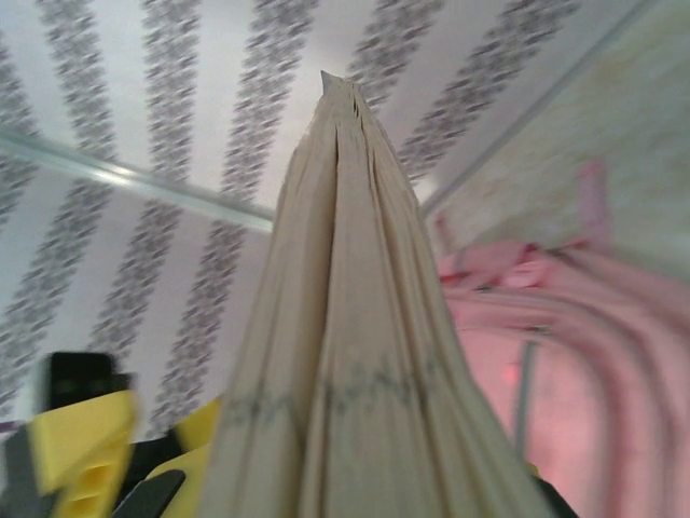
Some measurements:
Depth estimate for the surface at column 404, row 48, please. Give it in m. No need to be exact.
0.54 m
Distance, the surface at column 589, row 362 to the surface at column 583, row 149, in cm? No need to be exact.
27 cm
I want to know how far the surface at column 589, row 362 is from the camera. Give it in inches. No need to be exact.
11 in
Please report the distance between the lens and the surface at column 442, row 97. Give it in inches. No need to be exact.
23 in
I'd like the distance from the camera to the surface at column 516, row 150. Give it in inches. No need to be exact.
22 in
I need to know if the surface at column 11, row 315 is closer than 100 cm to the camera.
yes
